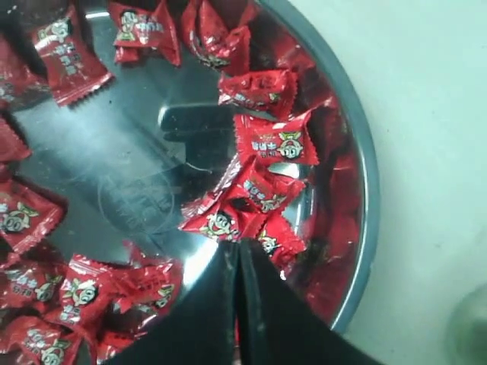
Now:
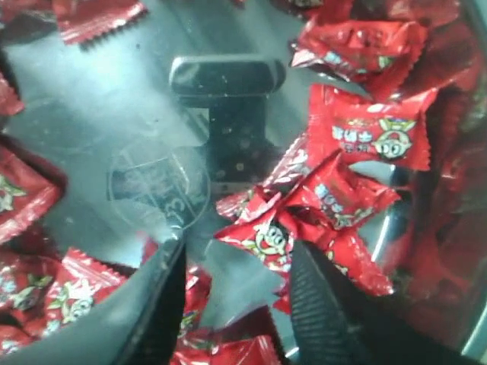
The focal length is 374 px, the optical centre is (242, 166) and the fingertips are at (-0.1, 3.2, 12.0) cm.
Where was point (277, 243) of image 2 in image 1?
[223, 226]
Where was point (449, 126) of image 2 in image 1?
[328, 134]
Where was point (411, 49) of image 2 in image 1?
[289, 86]
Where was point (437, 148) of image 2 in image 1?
[322, 149]
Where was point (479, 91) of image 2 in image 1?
[340, 109]
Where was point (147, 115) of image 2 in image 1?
[121, 150]
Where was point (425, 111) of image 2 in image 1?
[306, 124]
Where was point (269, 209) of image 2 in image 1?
[215, 203]
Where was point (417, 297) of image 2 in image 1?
[332, 257]
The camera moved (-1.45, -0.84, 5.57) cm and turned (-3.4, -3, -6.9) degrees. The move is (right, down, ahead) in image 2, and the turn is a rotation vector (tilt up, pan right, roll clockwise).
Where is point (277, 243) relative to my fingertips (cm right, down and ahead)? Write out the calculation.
Match in image 1: (223, 226)
Lens distortion: small
Without the rotation = (223, 226) rotated by (3.4, 3, 6.9) degrees = (237, 202)
Parallax in y = 202 − 243 = -41 px
Pixels from centre = 202 − 166 = 36 px
Depth = (focal length × move down − pixels from centre × move ahead) ÷ parallax = (374 × (-0.84) − 36 × 5.57) ÷ (-41) = (-314.16 − 200.52) ÷ (-41) = -514.68 ÷ (-41) = 12.6 cm
Right of the camera = (x − centre x) × depth ÷ focal length = (277 − 242) × 12.6 ÷ 374 = 1.2 cm
Down from the camera = (y − centre y) × depth ÷ focal length = (243 − 166) × 12.6 ÷ 374 = 2.6 cm
Offset = (right, down, depth) − fingertips = (1.2, 2.6, 12.6) − (-0.1, 3.2, 12.0) = (1.3, -0.6, 0.6) cm
Between the fingers? maybe
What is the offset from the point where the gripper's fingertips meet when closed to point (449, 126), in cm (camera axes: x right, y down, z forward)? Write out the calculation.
Match in image 1: (328, 134)
Lens distortion: small
Without the rotation = (328, 134) rotated by (3.4, 3, 6.9) degrees = (354, 123)
Parallax in x = 354 − 449 = -95 px
Pixels from centre = 354 − 242 = 112 px
Depth = (focal length × move right − pixels from centre × move ahead) ÷ parallax = (374 × (-1.45) − 112 × 5.57) ÷ (-95) = (-542.3 − 623.84) ÷ (-95) = -1166.14 ÷ (-95) = 12.3 cm
Right of the camera = (x − centre x) × depth ÷ focal length = (449 − 242) × 12.3 ÷ 374 = 6.8 cm
Down from the camera = (y − centre y) × depth ÷ focal length = (126 − 166) × 12.3 ÷ 374 = -1.3 cm
Offset = (right, down, depth) − fingertips = (6.8, -1.3, 12.3) − (-0.1, 3.2, 12.0) = (6.9, -4.5, 0.3) cm
Between the fingers? no
